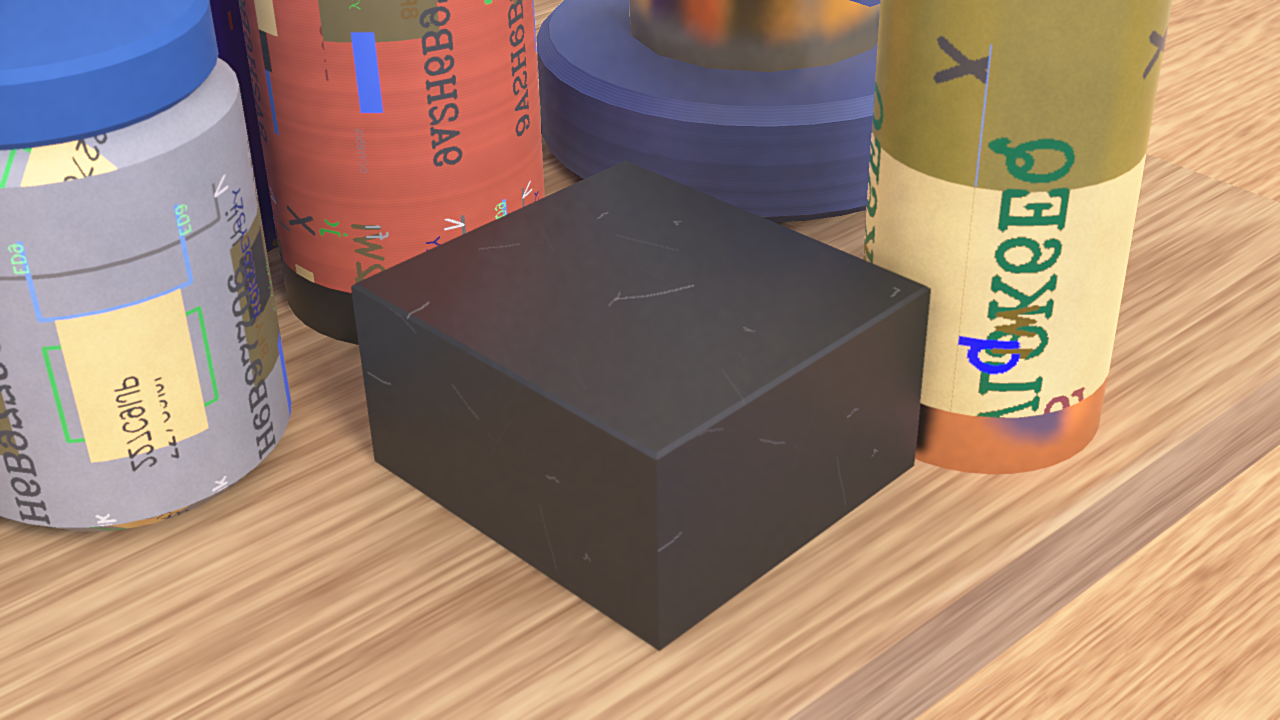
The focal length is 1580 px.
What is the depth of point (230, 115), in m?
0.308
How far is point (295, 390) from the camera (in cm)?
37.3
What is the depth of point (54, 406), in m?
0.305
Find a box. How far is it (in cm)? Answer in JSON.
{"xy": [643, 389], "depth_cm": 28.8}
